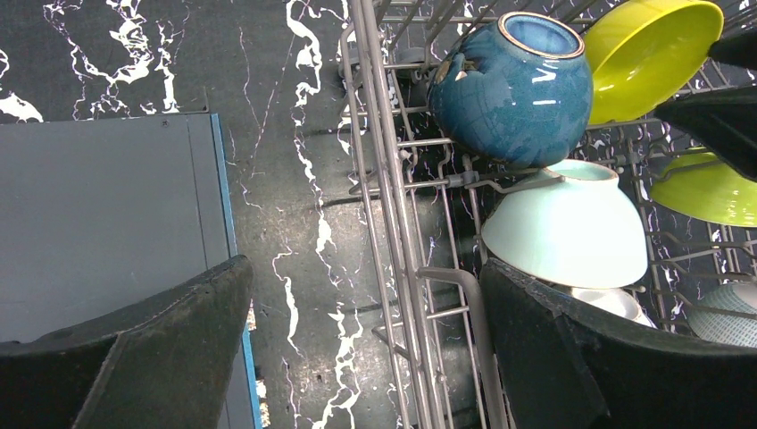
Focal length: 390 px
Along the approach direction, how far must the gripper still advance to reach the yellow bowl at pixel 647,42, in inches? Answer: 9.1 in
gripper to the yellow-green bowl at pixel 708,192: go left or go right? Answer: right
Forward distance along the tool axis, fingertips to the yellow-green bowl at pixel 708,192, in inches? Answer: 5.2 in
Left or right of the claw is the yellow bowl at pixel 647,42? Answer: right
